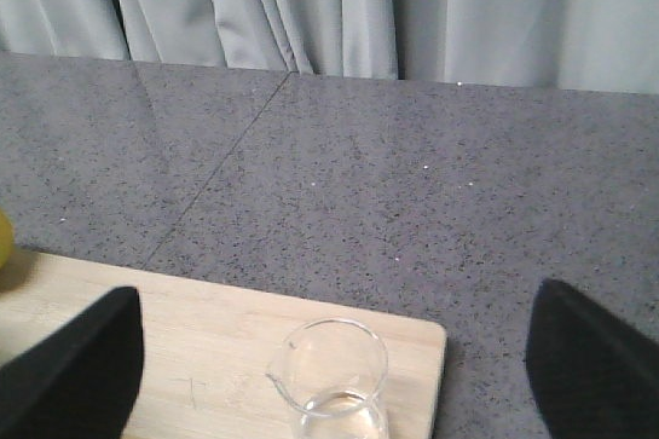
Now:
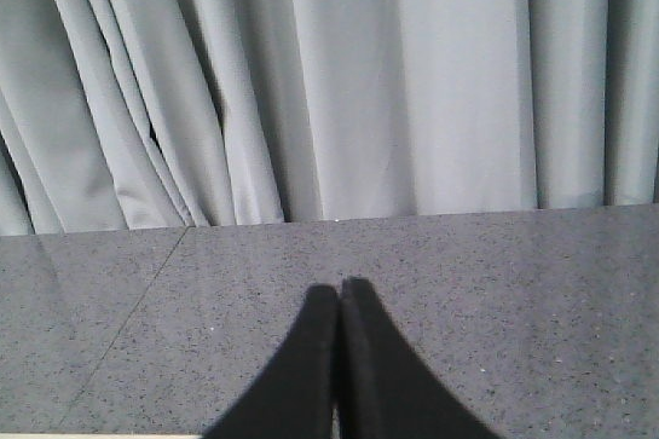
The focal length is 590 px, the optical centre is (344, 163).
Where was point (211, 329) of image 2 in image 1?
[311, 184]
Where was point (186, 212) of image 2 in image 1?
[290, 55]
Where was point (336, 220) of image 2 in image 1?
[459, 84]
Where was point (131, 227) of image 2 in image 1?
[230, 65]
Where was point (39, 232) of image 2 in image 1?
[135, 59]
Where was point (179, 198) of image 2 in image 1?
[284, 38]
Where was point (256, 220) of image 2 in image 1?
[367, 73]
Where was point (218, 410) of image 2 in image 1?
[317, 273]
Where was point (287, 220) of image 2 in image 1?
[401, 77]
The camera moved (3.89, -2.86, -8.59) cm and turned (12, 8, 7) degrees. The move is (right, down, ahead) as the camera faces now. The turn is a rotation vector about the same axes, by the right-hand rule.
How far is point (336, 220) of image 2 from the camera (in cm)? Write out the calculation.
In image 1: (459, 84)
Lens distortion: small
Without the rotation = (459, 84) rotated by (-12, -8, -7) degrees = (372, 200)
Disparity in x = 372 - 336 = 36 px
Pixels from centre = 372 - 344 = 28 px
Depth = (focal length * move right - pixels from centre * move ahead) / disparity = (590 * 3.89 - 28 * (-8.59)) / 36 = (2295.1 - (-240.52)) / 36 = 2535.62 / 36 = 70.4 cm
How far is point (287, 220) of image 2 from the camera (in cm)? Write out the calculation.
In image 1: (401, 77)
Lens distortion: small
Without the rotation = (401, 77) rotated by (-12, -8, -7) degrees = (315, 200)
Disparity in x = 315 - 287 = 28 px
Pixels from centre = 315 - 344 = -29 px
Depth = (focal length * move right - pixels from centre * move ahead) / disparity = (590 * 3.89 - (-29) * (-8.59)) / 28 = (2295.1 - 249.11) / 28 = 2045.99 / 28 = 73.1 cm
